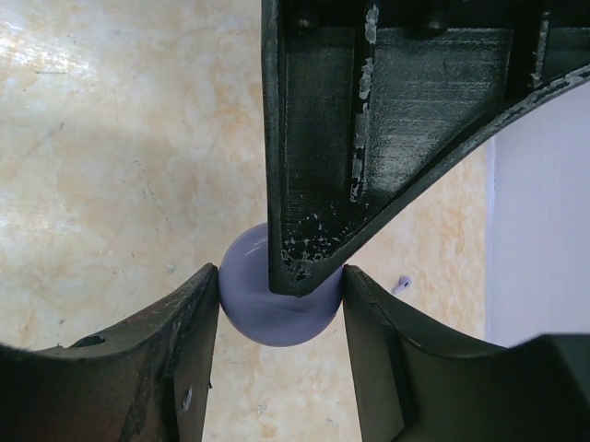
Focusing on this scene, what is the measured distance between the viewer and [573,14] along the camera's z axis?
2.93 inches

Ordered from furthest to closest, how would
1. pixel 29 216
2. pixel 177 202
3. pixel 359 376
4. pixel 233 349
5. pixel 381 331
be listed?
pixel 233 349 → pixel 177 202 → pixel 29 216 → pixel 359 376 → pixel 381 331

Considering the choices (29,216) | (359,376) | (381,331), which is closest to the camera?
(381,331)

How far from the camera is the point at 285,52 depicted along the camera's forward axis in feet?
0.281

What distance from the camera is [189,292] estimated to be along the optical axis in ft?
0.359

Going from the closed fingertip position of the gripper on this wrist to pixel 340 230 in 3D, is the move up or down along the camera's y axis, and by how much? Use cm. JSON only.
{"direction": "up", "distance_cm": 1.8}

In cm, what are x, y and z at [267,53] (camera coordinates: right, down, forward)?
(-0.6, -3.8, 8.0)

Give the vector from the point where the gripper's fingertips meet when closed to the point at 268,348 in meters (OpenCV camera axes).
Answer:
(-0.023, 0.108, 0.223)

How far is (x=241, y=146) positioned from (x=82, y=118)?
141 mm

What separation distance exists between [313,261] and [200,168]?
265 mm

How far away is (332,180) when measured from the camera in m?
0.095

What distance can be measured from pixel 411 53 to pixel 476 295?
0.607 m

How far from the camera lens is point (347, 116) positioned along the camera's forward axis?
9.0 cm

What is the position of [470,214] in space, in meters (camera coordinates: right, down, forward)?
(0.295, -0.017, 0.604)

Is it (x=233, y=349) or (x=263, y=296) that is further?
(x=233, y=349)

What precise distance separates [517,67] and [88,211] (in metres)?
0.298

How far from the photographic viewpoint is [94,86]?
293 mm

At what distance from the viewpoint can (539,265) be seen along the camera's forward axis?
57.1 cm

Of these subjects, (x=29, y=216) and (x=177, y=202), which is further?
(x=177, y=202)

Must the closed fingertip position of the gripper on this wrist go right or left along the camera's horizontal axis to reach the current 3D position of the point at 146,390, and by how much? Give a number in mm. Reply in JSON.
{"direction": "left", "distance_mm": 25}

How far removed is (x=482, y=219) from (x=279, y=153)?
0.628m

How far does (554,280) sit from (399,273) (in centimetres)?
26.5

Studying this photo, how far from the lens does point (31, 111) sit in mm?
268

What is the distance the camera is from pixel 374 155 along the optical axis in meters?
0.093

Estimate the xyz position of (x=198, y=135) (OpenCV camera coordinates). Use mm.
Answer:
(-91, -83, 341)

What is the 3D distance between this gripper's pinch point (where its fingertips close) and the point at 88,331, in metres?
0.216

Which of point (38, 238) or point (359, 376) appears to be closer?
point (359, 376)
